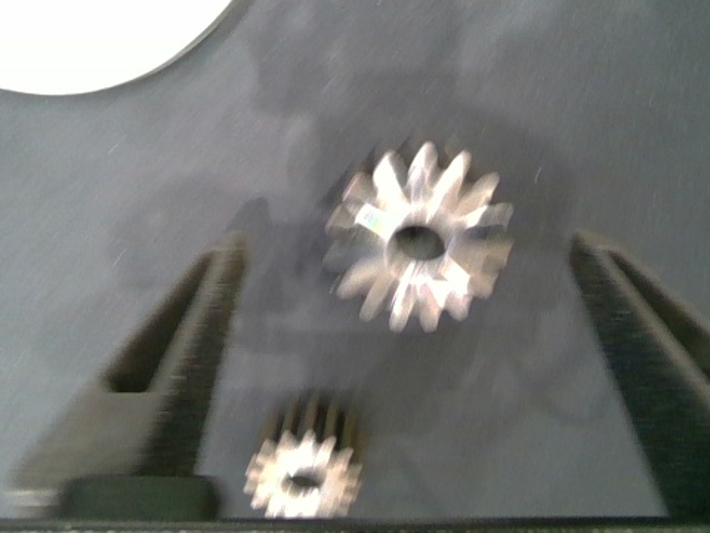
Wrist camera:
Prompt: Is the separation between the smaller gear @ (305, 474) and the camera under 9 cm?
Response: No.

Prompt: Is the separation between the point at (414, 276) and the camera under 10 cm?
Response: No.

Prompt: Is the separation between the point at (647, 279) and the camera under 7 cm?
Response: No.

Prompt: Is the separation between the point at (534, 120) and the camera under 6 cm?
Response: No.

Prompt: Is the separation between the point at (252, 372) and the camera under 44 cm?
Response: Yes.

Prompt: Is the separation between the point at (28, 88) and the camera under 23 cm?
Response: Yes.

